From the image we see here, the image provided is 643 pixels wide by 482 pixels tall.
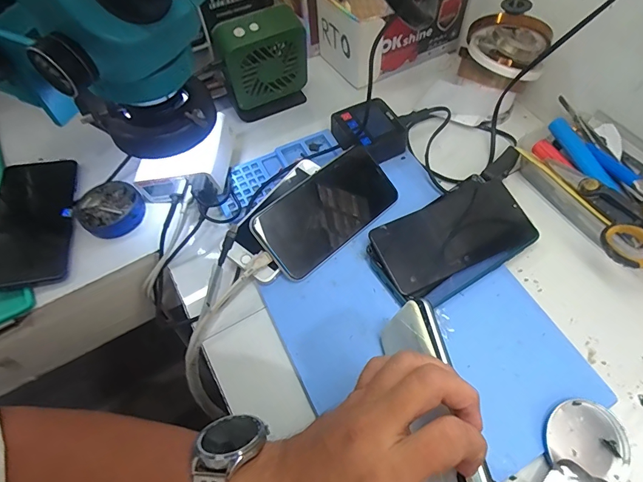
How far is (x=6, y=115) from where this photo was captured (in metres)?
0.524

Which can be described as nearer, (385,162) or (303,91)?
(385,162)

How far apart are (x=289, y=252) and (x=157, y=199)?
0.166 meters

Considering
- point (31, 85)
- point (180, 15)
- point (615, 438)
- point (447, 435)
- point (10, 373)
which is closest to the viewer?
point (447, 435)

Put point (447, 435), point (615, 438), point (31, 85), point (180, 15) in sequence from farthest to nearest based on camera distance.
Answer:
1. point (31, 85)
2. point (615, 438)
3. point (180, 15)
4. point (447, 435)

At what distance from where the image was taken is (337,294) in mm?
368

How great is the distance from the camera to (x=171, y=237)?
1.289 ft

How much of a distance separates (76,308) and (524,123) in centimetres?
55.0

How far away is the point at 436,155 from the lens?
1.529ft

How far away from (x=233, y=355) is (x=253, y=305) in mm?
48

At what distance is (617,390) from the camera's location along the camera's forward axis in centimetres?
32.2

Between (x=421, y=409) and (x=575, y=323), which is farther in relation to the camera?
(x=575, y=323)

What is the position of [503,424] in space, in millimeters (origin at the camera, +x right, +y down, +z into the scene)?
(146, 147, 310)

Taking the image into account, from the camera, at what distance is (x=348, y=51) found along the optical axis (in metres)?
0.496

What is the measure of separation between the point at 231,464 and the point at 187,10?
277mm

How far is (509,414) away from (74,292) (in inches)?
15.97

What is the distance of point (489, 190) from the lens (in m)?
0.402

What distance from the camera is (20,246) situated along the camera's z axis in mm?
683

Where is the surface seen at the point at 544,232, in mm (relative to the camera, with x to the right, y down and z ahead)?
(232, -9, 400)

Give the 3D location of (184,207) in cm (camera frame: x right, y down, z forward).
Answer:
(-13.5, -3.3, 40.0)

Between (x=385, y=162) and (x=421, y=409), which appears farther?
(x=385, y=162)

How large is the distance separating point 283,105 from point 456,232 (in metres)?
0.277

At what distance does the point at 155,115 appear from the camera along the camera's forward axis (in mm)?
331
